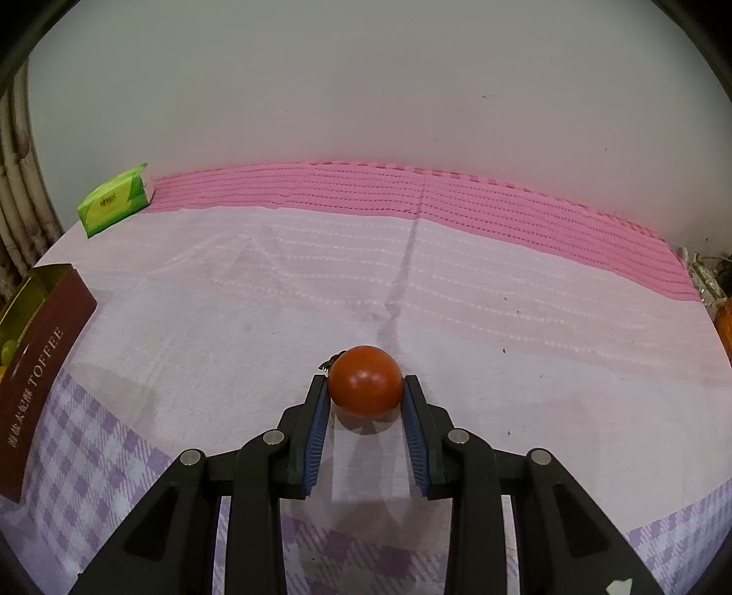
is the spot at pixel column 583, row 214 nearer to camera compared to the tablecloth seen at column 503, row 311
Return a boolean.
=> false
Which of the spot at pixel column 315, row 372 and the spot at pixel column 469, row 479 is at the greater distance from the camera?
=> The spot at pixel column 315, row 372, by depth.
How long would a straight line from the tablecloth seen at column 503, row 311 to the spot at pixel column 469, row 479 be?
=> Just about 14.2 centimetres.
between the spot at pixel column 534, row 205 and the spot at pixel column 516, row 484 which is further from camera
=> The spot at pixel column 534, row 205 is the farther one.
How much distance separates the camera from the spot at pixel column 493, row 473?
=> Close to 6.0 centimetres.
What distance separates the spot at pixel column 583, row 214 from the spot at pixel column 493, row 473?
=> Around 38.9 centimetres, point to point.
